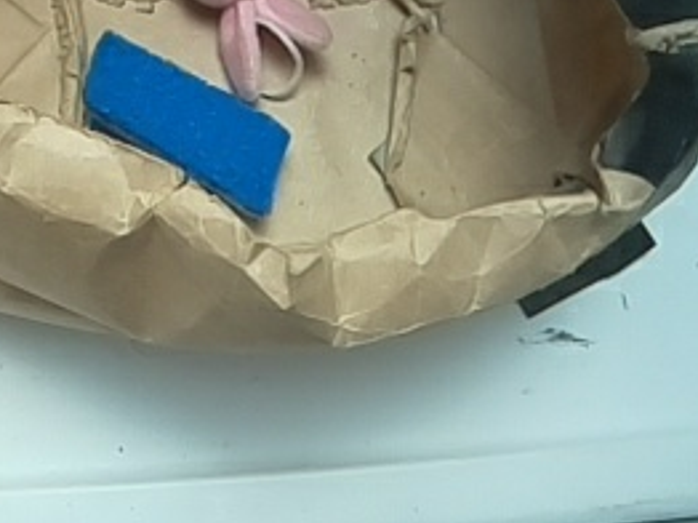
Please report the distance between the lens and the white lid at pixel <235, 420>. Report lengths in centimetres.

Around 28.0 centimetres.

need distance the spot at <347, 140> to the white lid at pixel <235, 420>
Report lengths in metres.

Just about 0.098 metres.

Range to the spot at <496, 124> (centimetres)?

31.0 centimetres from the camera.

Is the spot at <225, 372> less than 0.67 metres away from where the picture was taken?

Yes.

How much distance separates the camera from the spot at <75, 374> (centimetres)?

Around 27.0 centimetres.

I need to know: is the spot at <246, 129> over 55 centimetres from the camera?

No.

